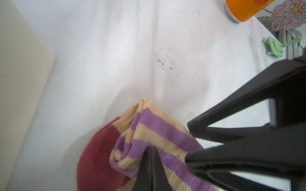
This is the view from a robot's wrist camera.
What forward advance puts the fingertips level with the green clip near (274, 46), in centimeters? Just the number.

19.9

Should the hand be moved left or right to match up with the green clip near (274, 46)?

right

